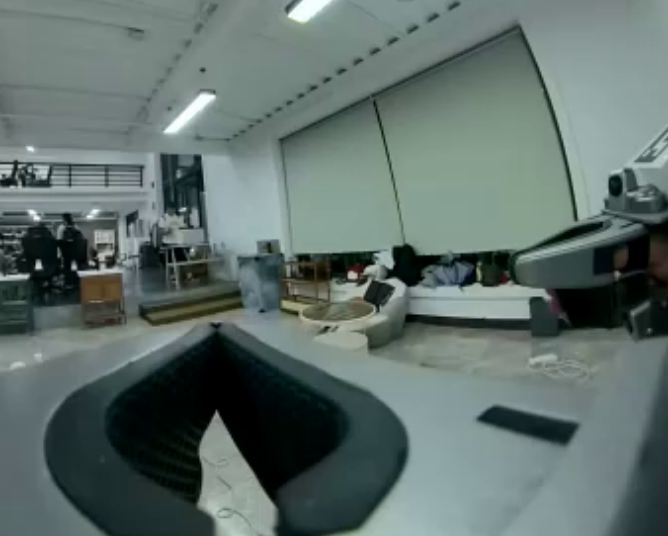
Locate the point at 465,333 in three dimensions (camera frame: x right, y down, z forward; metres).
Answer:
(1.250, 0.635, 3.057)

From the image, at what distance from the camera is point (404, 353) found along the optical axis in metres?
2.806

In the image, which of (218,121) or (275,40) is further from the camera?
(218,121)

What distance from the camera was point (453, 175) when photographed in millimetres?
3203

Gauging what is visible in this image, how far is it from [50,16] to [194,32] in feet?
3.964

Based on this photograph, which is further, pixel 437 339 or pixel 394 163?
pixel 394 163

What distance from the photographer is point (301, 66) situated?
112.46 inches

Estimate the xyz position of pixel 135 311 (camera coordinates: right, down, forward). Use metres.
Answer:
(-2.952, 0.846, 4.039)

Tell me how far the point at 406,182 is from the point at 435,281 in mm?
1122

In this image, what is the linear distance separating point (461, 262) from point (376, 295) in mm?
938

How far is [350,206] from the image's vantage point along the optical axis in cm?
403.8

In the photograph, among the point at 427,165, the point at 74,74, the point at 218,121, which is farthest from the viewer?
the point at 218,121

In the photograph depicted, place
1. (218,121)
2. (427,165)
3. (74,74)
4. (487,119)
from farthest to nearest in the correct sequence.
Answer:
(218,121)
(427,165)
(487,119)
(74,74)

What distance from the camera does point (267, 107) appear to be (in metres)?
3.802

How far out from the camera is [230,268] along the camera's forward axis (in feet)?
18.397

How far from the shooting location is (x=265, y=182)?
4.590 metres

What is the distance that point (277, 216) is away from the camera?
180.44 inches

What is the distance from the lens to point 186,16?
155.1cm

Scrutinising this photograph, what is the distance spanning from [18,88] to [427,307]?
4977mm

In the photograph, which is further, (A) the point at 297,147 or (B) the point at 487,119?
(A) the point at 297,147

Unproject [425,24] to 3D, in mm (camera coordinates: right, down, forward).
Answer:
(1124, -2263, 2499)

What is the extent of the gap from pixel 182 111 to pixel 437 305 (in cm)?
338.7

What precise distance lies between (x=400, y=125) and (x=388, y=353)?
7.843ft
